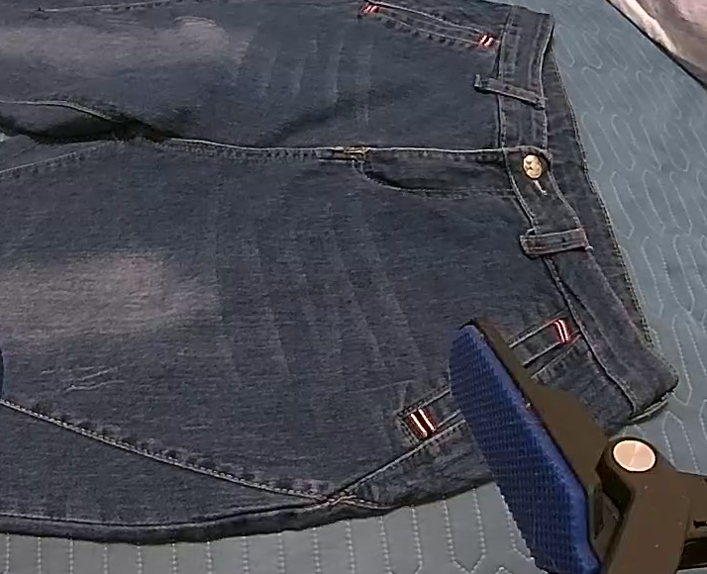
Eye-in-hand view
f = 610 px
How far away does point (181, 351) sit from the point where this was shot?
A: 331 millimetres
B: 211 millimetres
A
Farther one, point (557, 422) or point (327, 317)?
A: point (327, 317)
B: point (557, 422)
A
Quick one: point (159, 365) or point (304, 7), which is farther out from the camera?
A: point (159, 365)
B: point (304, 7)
B
